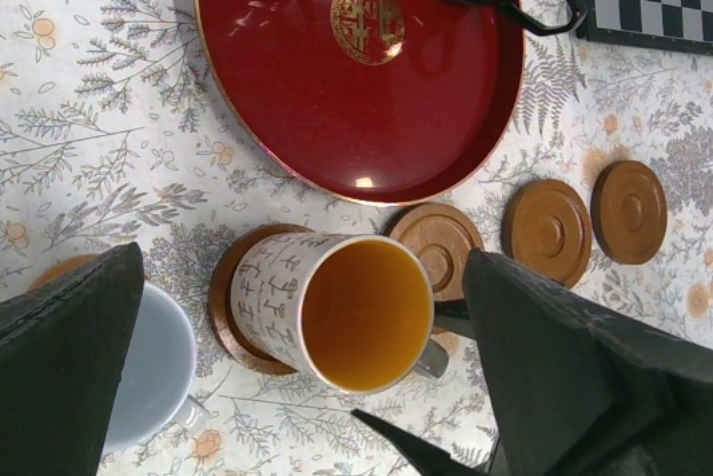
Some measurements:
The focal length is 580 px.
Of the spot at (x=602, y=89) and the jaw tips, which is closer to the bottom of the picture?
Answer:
The jaw tips are nearer the bottom of the picture than the spot at (x=602, y=89).
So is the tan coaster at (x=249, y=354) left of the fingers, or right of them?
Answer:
Left, I think.
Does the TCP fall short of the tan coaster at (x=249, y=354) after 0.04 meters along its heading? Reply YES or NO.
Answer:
YES.
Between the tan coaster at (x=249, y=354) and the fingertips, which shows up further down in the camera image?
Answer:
In the camera image, the tan coaster at (x=249, y=354) appears further down.
